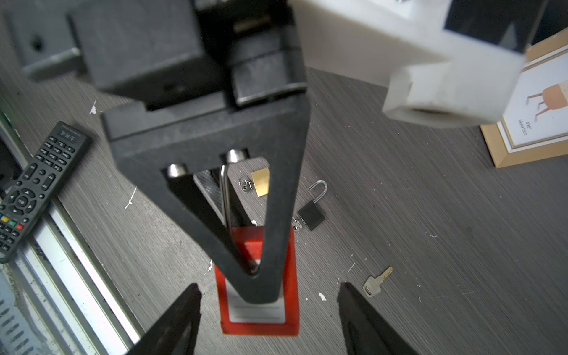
Input: The black padlock at <312, 217> won't move. To reach it, does the key at <371, 287> go up or down in the image?
Output: Up.
Input: OK, so which way does the key at <371, 287> need to be slid to line up with the gripper, left or right in this view?
Output: Left.
Input: Name the horizontal side of the gripper, as seen in the picture, where the black padlock at <312, 217> is.
Output: Right.
